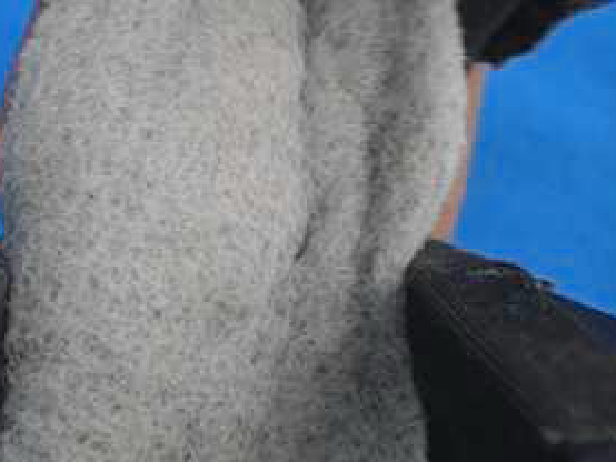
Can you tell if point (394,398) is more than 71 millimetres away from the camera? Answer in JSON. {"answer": true}
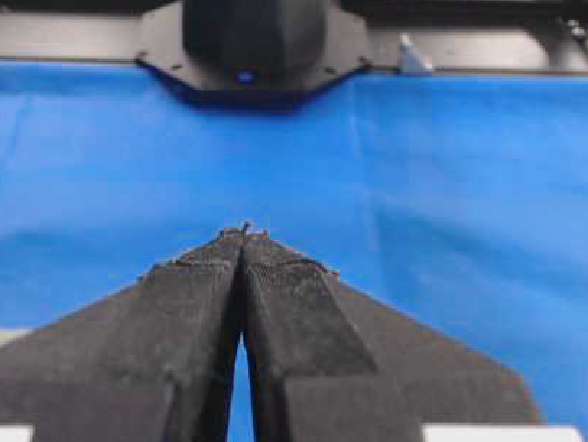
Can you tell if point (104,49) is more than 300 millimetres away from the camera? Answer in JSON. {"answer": true}
